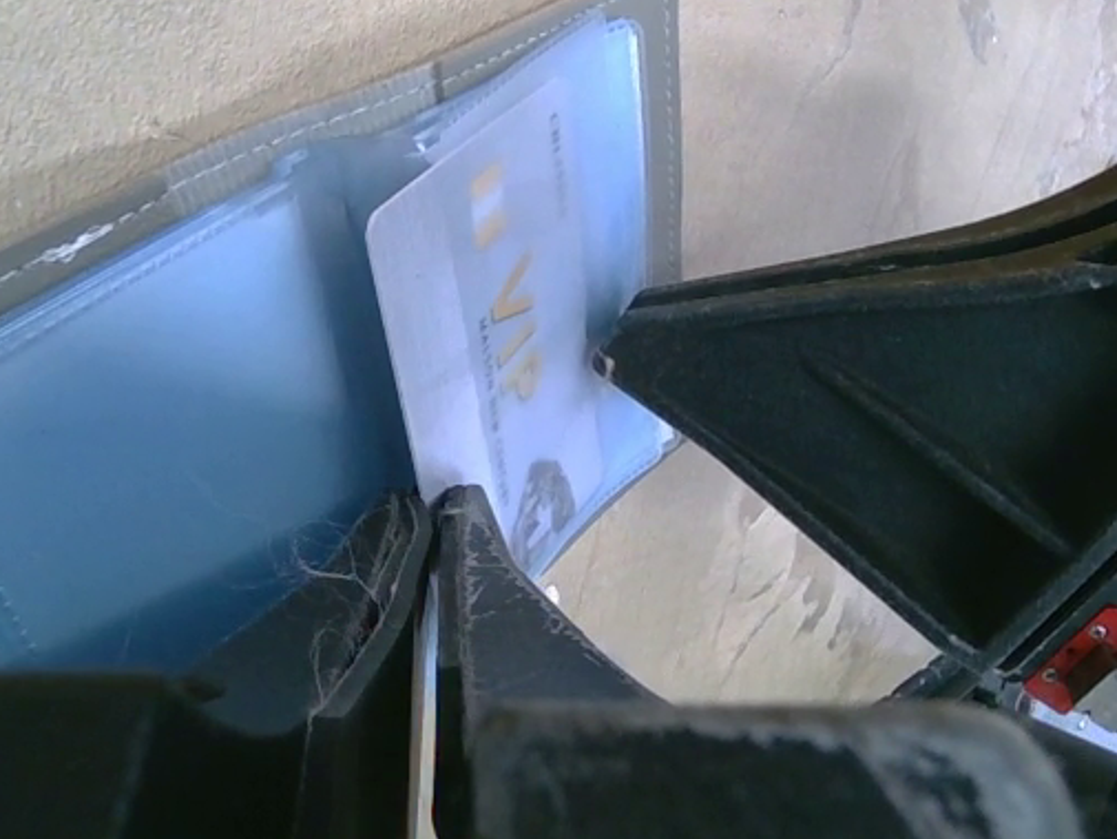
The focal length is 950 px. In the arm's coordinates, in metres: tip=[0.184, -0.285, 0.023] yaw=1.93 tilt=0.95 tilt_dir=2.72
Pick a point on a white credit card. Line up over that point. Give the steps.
White credit card: pixel (474, 237)
Going straight down, the gripper lands at: (378, 485)
Error right in the picture: about 0.008 m
Error up in the picture: about 0.041 m
Picture right, in the arm's axes = (cos(yaw), sin(yaw)) = (cos(1.93), sin(1.93)) = (-0.352, 0.936)
Picture up, in the arm's axes = (-sin(yaw), cos(yaw)) = (-0.936, -0.352)
Move = error right * picture right + error up * picture up = 0.008 * (-0.352, 0.936) + 0.041 * (-0.936, -0.352) = (-0.041, -0.007) m
Target = tip + move = (0.184, -0.285) + (-0.041, -0.007) = (0.143, -0.292) m
Distance to move = sqrt((-0.041)^2 + (-0.007)^2) = 0.042 m
Lined up already (within 0.02 m)? 0.042 >= 0.02, so no
